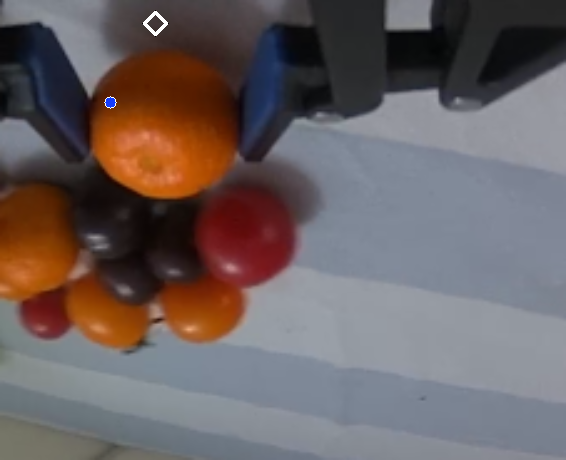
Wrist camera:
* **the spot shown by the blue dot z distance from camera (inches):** 6
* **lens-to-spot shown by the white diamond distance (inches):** 6
